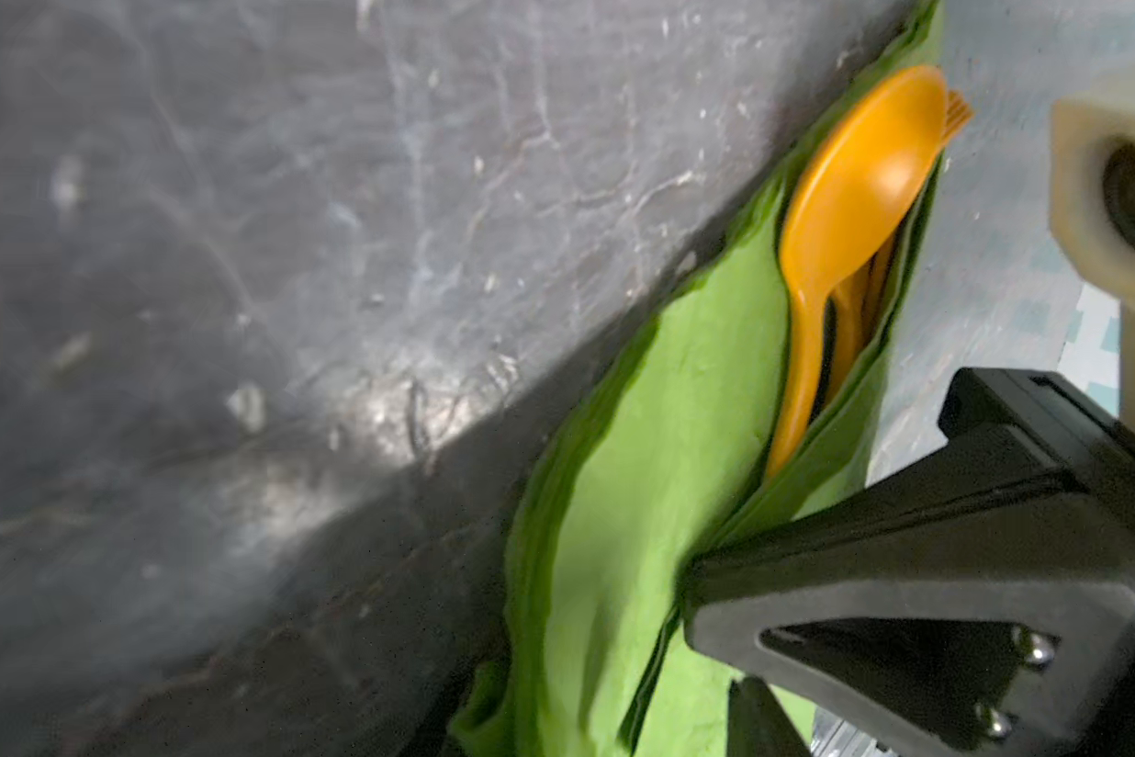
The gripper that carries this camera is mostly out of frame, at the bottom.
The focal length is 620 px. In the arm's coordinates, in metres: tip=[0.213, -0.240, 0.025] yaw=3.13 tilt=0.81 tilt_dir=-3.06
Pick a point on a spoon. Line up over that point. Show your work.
Spoon: at (853, 195)
Spot straight below the gripper: (559, 690)
Offset right in the picture ≈ 0.079 m
Offset up in the picture ≈ 0.065 m
Picture right, in the arm's axes = (cos(yaw), sin(yaw)) = (cos(3.13), sin(3.13)) = (-1.000, 0.012)
Picture up, in the arm's axes = (-sin(yaw), cos(yaw)) = (-0.012, -1.000)
Move = offset right * picture right + offset up * picture up = 0.079 * (-1.000, 0.012) + 0.065 * (-0.012, -1.000) = (-0.080, -0.064) m
Goal = tip + move = (0.213, -0.240) + (-0.080, -0.064) = (0.133, -0.304) m
Length of the move = sqrt((-0.080)^2 + (-0.064)^2) = 0.102 m
Already lined up (within 0.02 m)? 0.102 >= 0.02, so no
